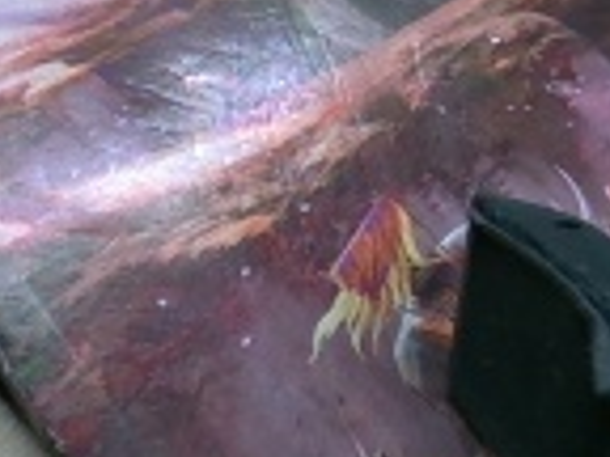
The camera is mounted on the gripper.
i need the depth for the cover at column 324, row 124
Use inches.

4.6

For the spot at pixel column 518, row 19 and the spot at pixel column 48, row 200, which is farther from the camera?

spot at pixel column 518, row 19

In this photo, does the spot at pixel column 285, row 256 lie less than 2.8 inches from the point the shot was taken from? Return a boolean.

false

How much is the distance from the cover at column 324, row 124 to the spot at pixel column 65, row 315, in inches?

1.6

Which object has the greater depth, the spot at pixel column 150, row 95 or the spot at pixel column 599, row 340?

spot at pixel column 150, row 95

